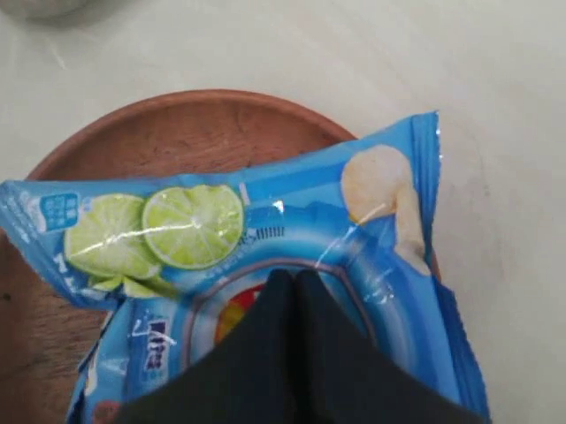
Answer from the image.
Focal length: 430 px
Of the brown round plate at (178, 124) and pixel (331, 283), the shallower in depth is pixel (331, 283).
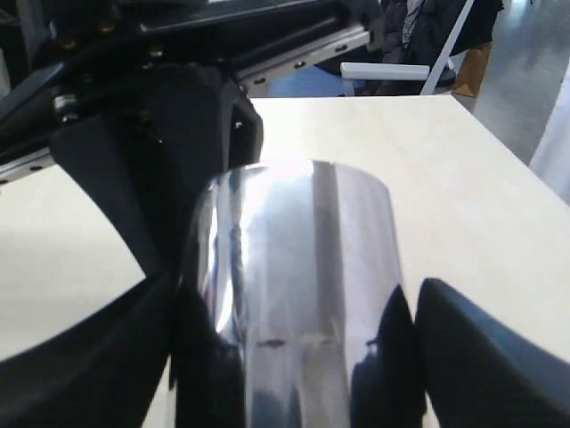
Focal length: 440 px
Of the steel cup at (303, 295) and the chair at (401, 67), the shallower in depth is the steel cup.
